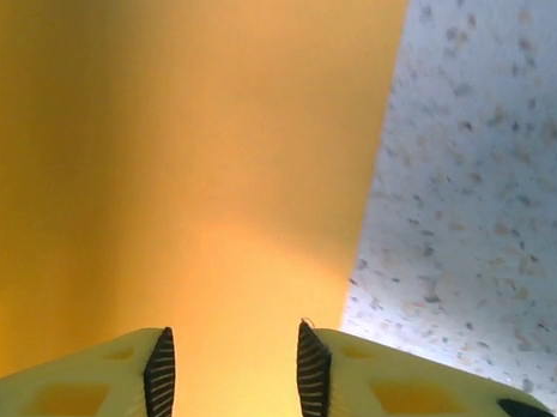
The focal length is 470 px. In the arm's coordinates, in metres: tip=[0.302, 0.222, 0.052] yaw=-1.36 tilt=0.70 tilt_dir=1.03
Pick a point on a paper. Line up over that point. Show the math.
Paper: pixel (168, 131)
Going straight down, the gripper lands at: (318, 300)
Offset right in the picture ≈ -0.051 m
Offset up in the picture ≈ 0.050 m
Picture right, in the arm's axes = (cos(yaw), sin(yaw)) = (cos(-1.36), sin(-1.36)) = (0.209, -0.978)
Picture up, in the arm's axes = (-sin(yaw), cos(yaw)) = (0.978, 0.209)
Move = offset right × picture right + offset up × picture up = -0.051 × (0.209, -0.978) + 0.050 × (0.978, 0.209) = (0.038, 0.060) m
New position = tip + move = (0.302, 0.222) + (0.038, 0.060) = (0.340, 0.282) m
Length of the move = √(0.038² + 0.060²) = 0.071 m
Already lined up (within 0.02 m)? 0.071 ≥ 0.02, so no
